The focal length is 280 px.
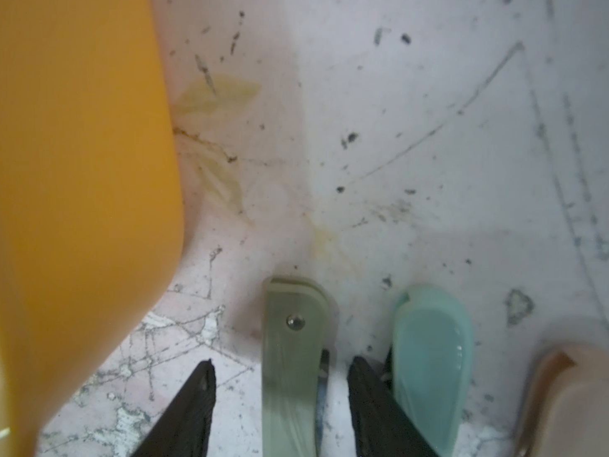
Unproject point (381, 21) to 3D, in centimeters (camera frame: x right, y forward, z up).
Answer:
(2.0, 7.3, 5.0)

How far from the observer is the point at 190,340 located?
0.11 metres

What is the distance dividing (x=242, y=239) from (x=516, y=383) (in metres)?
0.10

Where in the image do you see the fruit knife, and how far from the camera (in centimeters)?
(291, 383), 9.6 centimeters

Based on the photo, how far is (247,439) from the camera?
0.12 metres

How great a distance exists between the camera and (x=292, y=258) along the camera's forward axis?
0.09 metres

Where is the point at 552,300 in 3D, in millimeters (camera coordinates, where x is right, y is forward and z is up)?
(69, 87, -19)

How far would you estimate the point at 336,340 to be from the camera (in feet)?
0.32

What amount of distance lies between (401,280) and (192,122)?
0.08 meters

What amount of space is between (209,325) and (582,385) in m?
0.11

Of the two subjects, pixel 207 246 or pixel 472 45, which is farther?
pixel 207 246

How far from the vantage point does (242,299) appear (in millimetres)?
99

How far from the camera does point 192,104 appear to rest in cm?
8.3

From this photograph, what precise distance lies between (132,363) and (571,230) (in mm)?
156

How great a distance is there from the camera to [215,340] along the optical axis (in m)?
0.10

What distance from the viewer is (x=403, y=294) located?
0.301 feet
